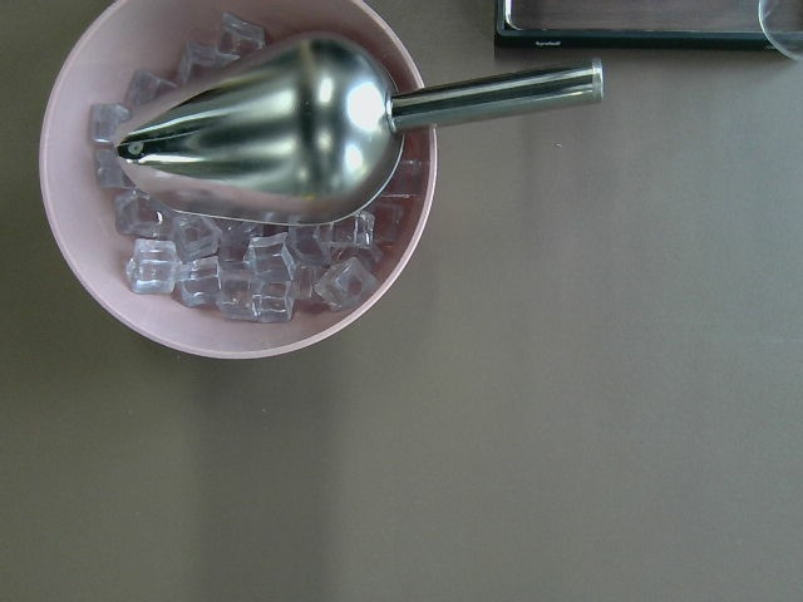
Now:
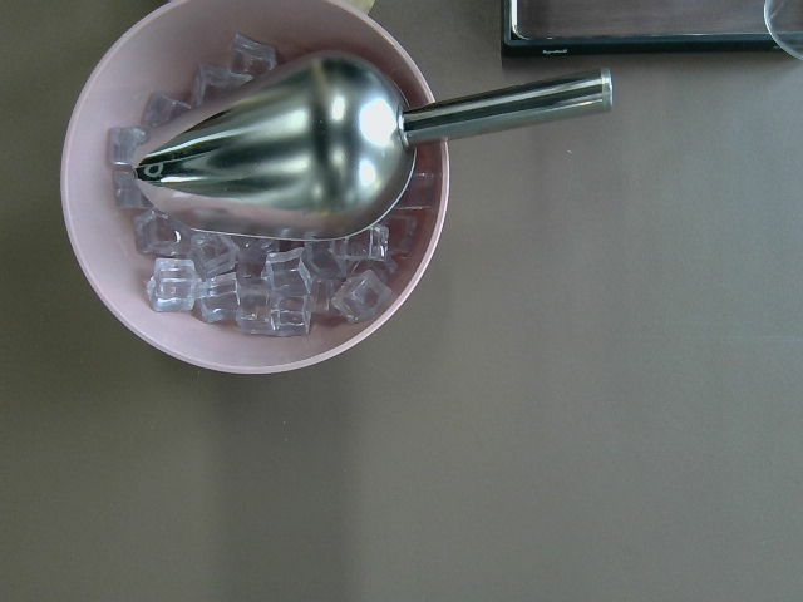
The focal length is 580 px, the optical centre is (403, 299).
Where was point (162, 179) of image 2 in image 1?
[144, 158]
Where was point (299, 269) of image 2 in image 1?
[282, 254]
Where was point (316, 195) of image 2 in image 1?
[301, 178]
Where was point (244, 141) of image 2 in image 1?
[229, 121]
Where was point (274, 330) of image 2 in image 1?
[255, 316]
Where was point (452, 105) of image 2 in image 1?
[441, 92]
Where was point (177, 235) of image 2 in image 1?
[159, 216]
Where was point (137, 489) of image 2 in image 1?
[113, 474]
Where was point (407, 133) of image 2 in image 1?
[395, 118]
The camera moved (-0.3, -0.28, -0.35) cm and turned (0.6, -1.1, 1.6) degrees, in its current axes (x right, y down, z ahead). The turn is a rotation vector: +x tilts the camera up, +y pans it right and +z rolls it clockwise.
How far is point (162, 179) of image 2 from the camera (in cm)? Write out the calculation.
Match in image 1: (144, 158)
Lens distortion: small
Corrected for the turn = (144, 158) rotated by (-0.6, 1.1, -1.6) degrees = (154, 173)
Disparity in x = 154 − 162 = -8 px, too small to triangulate
Depth by eye ≈ 30.5 cm
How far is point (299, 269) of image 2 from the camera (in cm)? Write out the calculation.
Match in image 1: (282, 254)
Lens distortion: small
Corrected for the turn = (282, 254) rotated by (-0.6, 1.1, -1.6) degrees = (293, 263)
Disparity in x = 293 − 299 = -6 px, too small to triangulate
Depth by eye ≈ 33.2 cm
